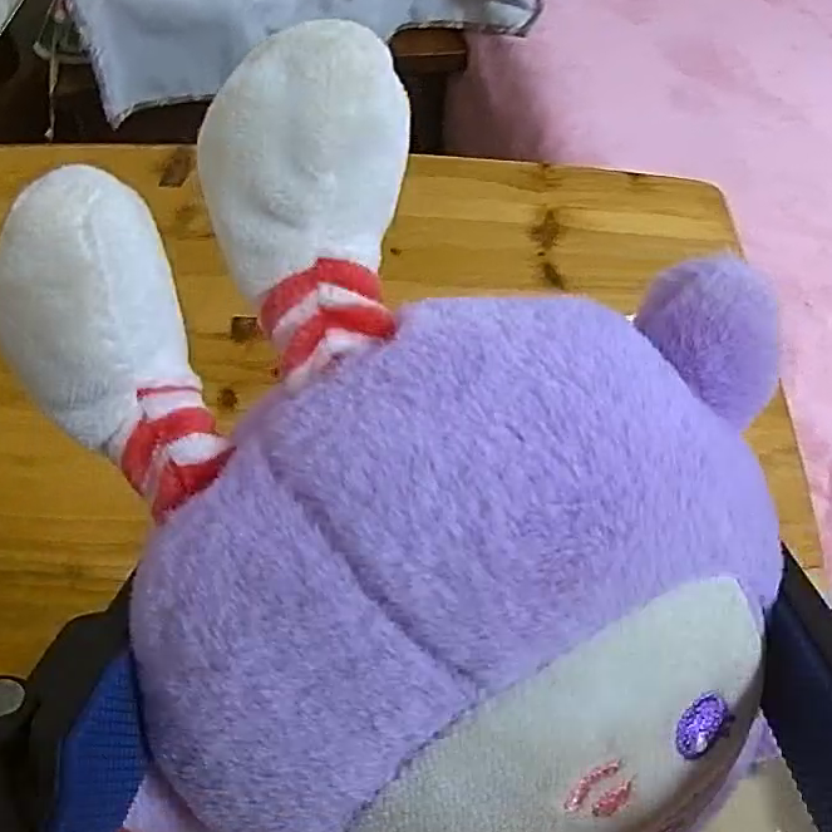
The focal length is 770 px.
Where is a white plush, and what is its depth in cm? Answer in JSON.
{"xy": [301, 187], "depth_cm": 8.4}
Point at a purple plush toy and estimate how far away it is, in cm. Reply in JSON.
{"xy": [447, 624], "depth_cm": 7.0}
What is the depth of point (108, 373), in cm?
8.0
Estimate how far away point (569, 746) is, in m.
0.074
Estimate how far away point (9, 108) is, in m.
1.006
